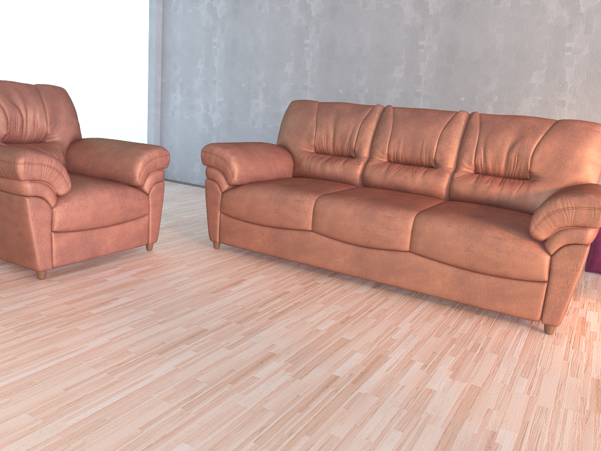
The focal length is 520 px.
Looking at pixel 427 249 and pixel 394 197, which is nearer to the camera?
pixel 427 249

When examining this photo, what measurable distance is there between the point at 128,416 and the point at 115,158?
1.82 m

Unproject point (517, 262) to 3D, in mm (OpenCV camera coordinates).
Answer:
(967, 164, 2321)

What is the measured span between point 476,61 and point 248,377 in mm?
3166

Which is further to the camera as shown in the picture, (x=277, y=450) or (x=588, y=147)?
(x=588, y=147)

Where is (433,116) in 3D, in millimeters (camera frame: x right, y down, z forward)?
(824, -675, 3225)

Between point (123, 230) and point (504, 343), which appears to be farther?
point (123, 230)

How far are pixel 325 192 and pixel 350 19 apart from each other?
2126mm

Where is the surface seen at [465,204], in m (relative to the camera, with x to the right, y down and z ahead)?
(0.92, -0.12, 2.90)

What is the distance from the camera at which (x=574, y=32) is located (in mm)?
3585

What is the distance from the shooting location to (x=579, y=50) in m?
3.58

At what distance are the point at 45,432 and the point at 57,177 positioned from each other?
138 cm

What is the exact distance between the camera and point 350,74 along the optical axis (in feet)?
14.6

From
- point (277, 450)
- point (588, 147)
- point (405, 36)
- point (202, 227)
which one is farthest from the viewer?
point (405, 36)

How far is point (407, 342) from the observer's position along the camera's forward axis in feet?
7.06

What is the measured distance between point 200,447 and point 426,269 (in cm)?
151

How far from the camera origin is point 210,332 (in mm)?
2096

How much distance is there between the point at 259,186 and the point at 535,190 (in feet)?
5.04

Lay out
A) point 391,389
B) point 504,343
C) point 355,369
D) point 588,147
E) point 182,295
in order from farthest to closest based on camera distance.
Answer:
1. point 588,147
2. point 182,295
3. point 504,343
4. point 355,369
5. point 391,389

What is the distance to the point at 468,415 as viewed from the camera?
165 centimetres

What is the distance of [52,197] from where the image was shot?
245 centimetres

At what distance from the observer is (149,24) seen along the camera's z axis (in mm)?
5395

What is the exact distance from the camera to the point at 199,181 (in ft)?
18.0
